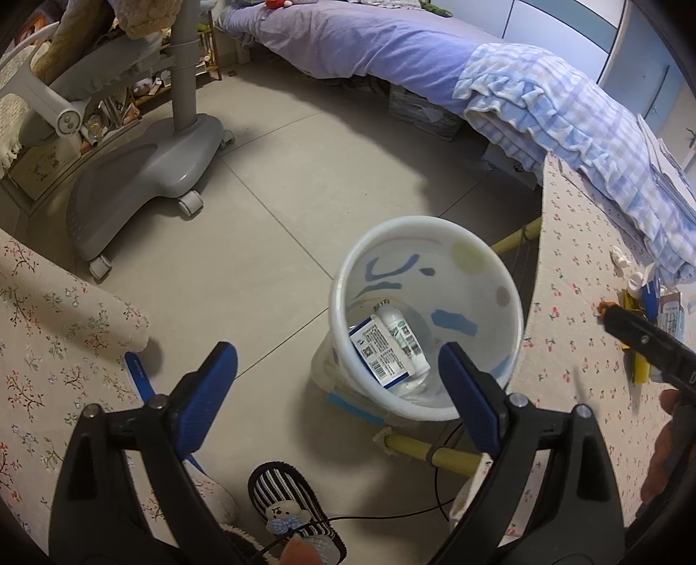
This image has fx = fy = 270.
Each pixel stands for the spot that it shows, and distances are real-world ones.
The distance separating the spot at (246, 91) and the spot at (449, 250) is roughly 118.2 centimetres.
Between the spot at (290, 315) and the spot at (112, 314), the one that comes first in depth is the spot at (112, 314).
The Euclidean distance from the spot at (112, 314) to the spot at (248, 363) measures 26.4 centimetres.
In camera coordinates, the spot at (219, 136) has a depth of 66.4 centimetres.
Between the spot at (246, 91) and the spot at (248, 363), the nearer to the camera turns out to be the spot at (248, 363).
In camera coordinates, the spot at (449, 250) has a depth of 27.0 centimetres.
